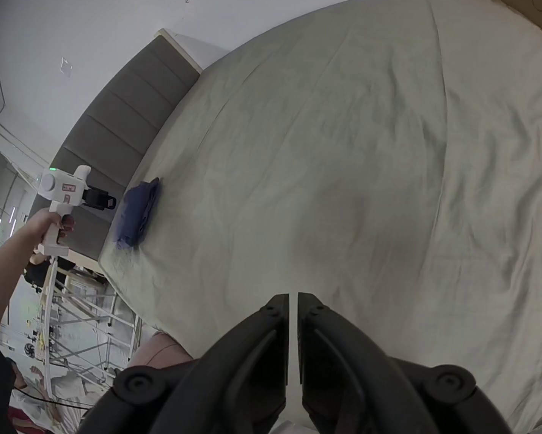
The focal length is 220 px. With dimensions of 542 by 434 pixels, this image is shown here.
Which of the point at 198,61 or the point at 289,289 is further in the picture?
the point at 198,61

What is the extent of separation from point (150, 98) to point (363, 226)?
1.083m

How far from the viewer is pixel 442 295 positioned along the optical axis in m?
0.128

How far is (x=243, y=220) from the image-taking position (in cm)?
28.5

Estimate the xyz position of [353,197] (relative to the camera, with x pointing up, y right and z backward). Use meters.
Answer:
(0.020, 0.084, -0.210)

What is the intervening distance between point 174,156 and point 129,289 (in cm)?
36.6

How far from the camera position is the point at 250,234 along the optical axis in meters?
0.269

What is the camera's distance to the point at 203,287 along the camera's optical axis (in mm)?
279

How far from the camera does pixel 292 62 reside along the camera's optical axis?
0.424 metres

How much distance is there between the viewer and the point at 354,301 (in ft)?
0.556

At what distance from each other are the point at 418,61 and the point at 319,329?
0.390 metres

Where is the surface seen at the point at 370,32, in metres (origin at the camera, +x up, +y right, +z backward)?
(0.415, 0.213, -0.328)

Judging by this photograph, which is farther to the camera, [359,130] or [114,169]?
[114,169]

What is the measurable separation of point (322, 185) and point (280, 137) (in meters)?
0.127

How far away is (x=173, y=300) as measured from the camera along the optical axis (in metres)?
0.307

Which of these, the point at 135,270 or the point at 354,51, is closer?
the point at 354,51

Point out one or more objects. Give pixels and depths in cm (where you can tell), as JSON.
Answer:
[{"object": "person", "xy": [20, 381]}, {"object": "shirt", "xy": [137, 213], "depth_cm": 46.8}]

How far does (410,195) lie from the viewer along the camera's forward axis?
0.174 meters
